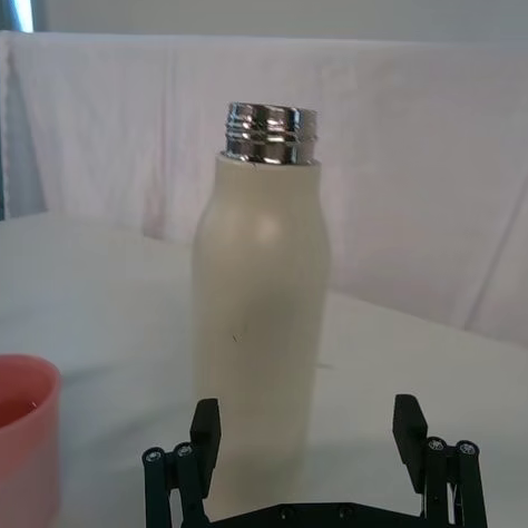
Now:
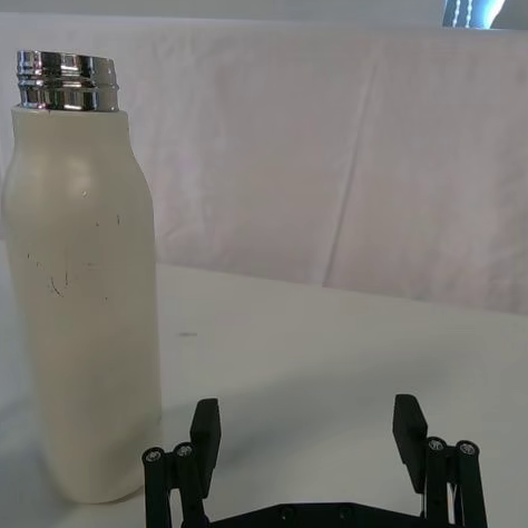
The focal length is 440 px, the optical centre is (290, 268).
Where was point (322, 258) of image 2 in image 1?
[467, 299]
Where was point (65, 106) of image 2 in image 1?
[265, 159]
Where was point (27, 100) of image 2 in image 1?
[231, 151]
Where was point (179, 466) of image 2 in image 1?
on the gripper
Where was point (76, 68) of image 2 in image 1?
[282, 122]
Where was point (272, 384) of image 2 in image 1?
hidden
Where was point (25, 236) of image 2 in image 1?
[211, 283]
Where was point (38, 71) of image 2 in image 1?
[246, 125]
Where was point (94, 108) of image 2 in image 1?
[292, 162]
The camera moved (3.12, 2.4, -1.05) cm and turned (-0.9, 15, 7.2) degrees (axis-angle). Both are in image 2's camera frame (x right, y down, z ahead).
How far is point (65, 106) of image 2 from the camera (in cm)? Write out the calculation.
Same point in image 1: (265, 159)
Lens distortion: small
With the camera's turn undone = (265, 159) rotated by (0.9, -15, -7.2) degrees = (130, 157)
Parallax in x = 130 - 65 = 65 px
Pixels from centre = 130 - 290 = -160 px
Depth = (focal length × move right - pixels from centre × move ahead) / parallax = (440 × 3.12 - (-160) × (-1.05)) / 65 = (1372.8 - 168) / 65 = 1204.8 / 65 = 18.5 cm
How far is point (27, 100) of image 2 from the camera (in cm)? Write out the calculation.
Same point in image 1: (231, 151)
Lens distortion: small
With the camera's turn undone = (231, 151) rotated by (0.9, -15, -7.2) degrees = (90, 151)
Parallax in x = 90 - 27 = 63 px
Pixels from centre = 90 - 290 = -200 px
Depth = (focal length × move right - pixels from centre × move ahead) / parallax = (440 × 3.12 - (-200) × (-1.05)) / 63 = (1372.8 - 210) / 63 = 1162.8 / 63 = 18.5 cm
